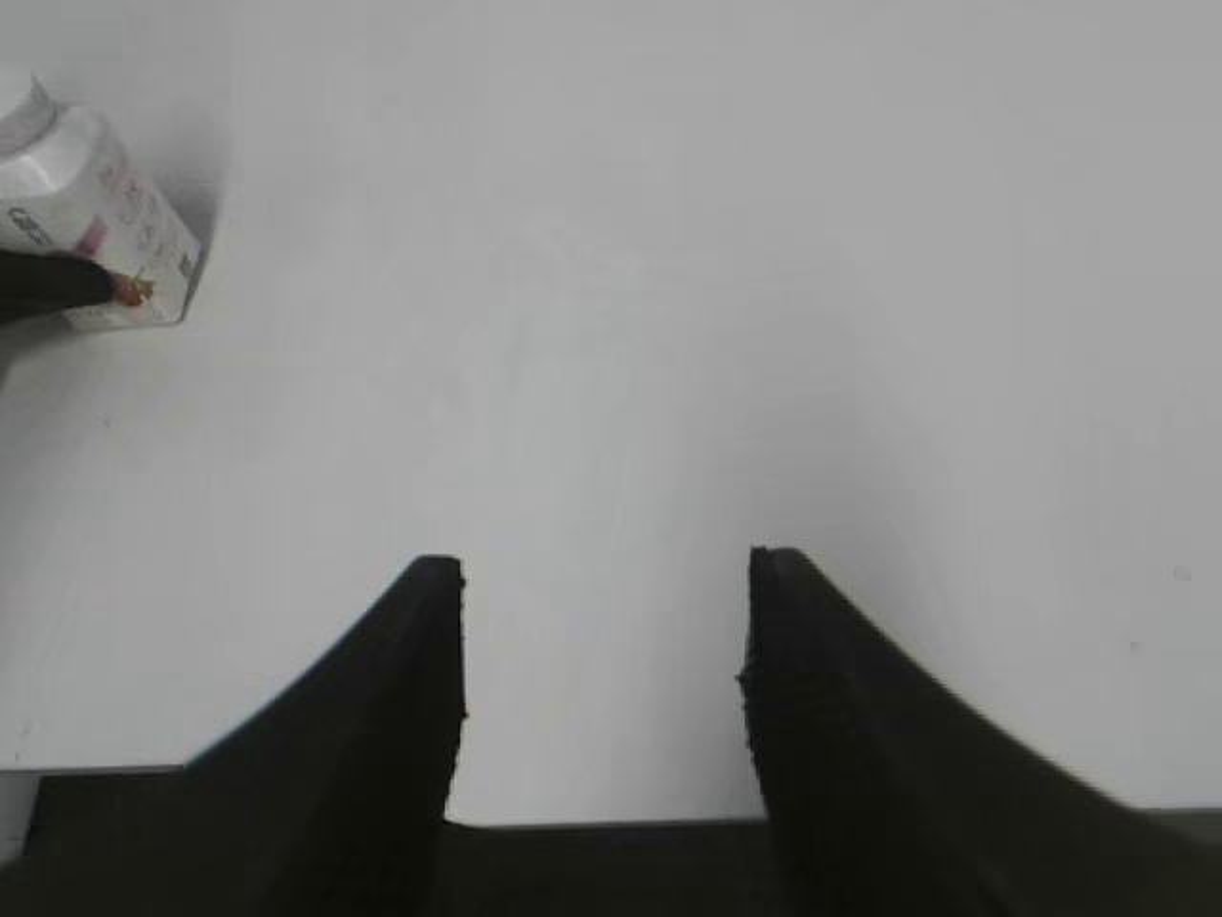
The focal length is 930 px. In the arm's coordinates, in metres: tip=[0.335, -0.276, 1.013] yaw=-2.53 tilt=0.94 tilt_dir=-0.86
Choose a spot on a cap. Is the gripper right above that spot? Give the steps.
Cap: at (27, 109)
Spot straight below the gripper: (684, 826)
Error right in the picture: about -0.247 m
Error up in the picture: about 0.262 m
Picture right, in the arm's axes = (cos(yaw), sin(yaw)) = (cos(-2.53), sin(-2.53)) = (-0.819, -0.574)
Picture up, in the arm's axes = (-sin(yaw), cos(yaw)) = (0.574, -0.819)
Move = error right * picture right + error up * picture up = -0.247 * (-0.819, -0.574) + 0.262 * (0.574, -0.819) = (0.353, -0.073) m
New position = tip + move = (0.335, -0.276) + (0.353, -0.073) = (0.688, -0.349) m
Distance to move = sqrt(0.353^2 + (-0.073)^2) = 0.360 m
Lined up (within 0.02 m)? 0.360 >= 0.02, so no
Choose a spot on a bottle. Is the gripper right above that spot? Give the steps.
Bottle: at (73, 199)
Spot straight below the gripper: (684, 826)
Error right in the picture: about -0.241 m
Error up in the picture: about 0.241 m
Picture right, in the arm's axes = (cos(yaw), sin(yaw)) = (cos(-2.53), sin(-2.53)) = (-0.819, -0.574)
Picture up, in the arm's axes = (-sin(yaw), cos(yaw)) = (0.574, -0.819)
Move = error right * picture right + error up * picture up = -0.241 * (-0.819, -0.574) + 0.241 * (0.574, -0.819) = (0.336, -0.059) m
New position = tip + move = (0.335, -0.276) + (0.336, -0.059) = (0.671, -0.335) m
Distance to move = sqrt(0.336^2 + (-0.059)^2) = 0.341 m
Lined up (within 0.02 m)? 0.341 >= 0.02, so no
